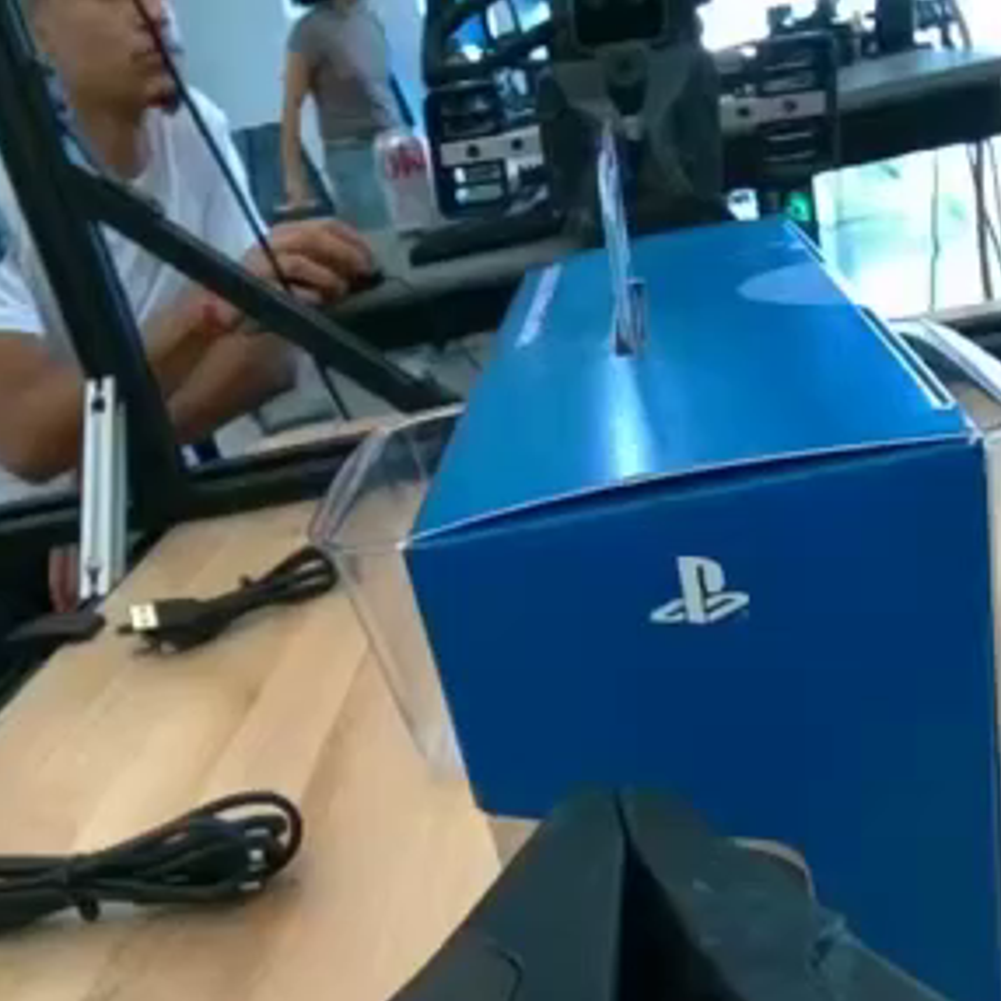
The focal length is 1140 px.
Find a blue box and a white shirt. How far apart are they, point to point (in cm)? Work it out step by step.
Blue box: pixel (701, 544), depth ≈ 12.3 cm
White shirt: pixel (1, 306), depth ≈ 82.0 cm
Gap across the image ≈ 45.6 cm
Depth gap = 82.0 − 12.3 = 69.7 cm
Total distance = √(gap across the image² + depth gap²) = √(45.6² + 69.7²) = 83.3 cm
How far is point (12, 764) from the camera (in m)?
0.509
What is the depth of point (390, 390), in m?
0.720
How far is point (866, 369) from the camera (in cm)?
14.0
